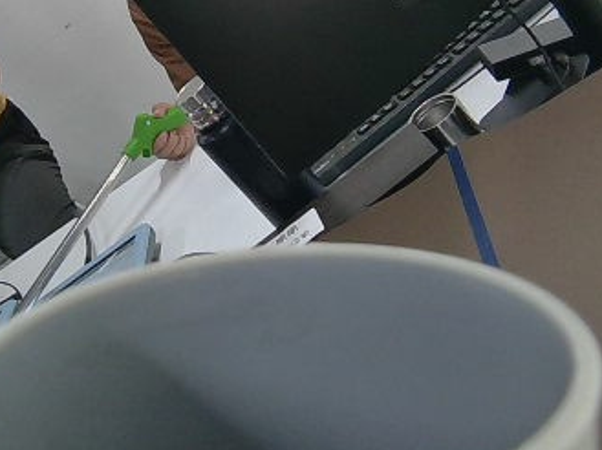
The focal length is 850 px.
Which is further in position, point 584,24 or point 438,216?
point 584,24

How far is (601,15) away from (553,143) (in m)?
0.147

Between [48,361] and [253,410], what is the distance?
0.040 metres

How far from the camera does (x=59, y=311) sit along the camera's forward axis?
0.132 meters

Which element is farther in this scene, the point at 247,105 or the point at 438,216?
the point at 247,105

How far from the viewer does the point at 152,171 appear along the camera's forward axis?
4.826 feet

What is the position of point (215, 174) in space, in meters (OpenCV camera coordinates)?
(-0.130, -0.076, 1.272)

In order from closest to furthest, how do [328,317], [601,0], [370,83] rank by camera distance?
[328,317] < [601,0] < [370,83]

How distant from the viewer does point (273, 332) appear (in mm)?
149

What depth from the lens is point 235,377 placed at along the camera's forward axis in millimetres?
151

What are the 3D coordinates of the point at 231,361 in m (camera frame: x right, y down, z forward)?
(-0.012, 0.024, 0.150)

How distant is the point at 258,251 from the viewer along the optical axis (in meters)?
0.146

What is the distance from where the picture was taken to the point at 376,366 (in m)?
0.147

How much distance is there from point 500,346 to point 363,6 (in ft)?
2.071

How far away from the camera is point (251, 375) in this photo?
15.1 cm

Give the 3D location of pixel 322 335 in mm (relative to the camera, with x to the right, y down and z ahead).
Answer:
(4, 19, 148)

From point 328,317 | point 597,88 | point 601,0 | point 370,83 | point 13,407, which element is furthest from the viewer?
point 370,83

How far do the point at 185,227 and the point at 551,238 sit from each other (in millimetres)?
722

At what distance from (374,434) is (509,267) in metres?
0.431

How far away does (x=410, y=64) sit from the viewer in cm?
76.7

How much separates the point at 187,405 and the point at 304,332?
0.024 metres

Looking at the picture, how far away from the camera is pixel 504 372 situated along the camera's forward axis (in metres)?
0.132
